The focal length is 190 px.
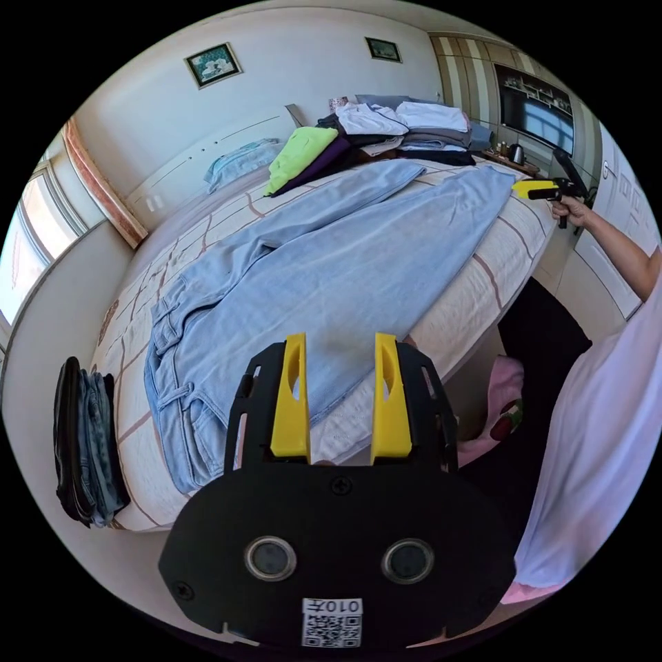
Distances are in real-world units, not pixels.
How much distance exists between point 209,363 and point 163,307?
0.269m

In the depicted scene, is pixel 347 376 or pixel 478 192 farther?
pixel 478 192

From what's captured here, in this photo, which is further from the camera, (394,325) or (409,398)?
(394,325)

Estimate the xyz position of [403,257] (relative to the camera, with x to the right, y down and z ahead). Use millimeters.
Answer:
(111, -125, 274)

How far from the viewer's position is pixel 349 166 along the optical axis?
1.960 feet

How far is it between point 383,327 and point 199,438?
286 mm

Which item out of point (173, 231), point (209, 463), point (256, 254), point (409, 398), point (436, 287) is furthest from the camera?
point (173, 231)

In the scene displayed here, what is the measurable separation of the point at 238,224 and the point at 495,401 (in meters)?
0.953

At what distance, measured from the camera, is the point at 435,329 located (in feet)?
0.776

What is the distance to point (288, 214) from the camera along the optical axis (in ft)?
1.257

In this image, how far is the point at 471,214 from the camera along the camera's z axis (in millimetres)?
315

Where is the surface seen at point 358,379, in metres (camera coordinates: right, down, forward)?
(0.031, 0.049, 0.220)

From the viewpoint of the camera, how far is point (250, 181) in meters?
0.938

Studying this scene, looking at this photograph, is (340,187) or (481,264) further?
(340,187)

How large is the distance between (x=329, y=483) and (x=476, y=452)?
0.436m

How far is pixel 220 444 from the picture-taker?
0.198m

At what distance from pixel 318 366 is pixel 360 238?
228 millimetres

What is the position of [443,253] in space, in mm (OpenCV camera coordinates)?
(185, -140, 273)

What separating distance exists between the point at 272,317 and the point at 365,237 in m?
0.206

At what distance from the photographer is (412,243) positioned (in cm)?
28.7

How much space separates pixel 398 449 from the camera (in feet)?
0.199

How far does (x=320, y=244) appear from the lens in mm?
307

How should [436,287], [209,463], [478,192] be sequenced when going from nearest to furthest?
1. [209,463]
2. [436,287]
3. [478,192]
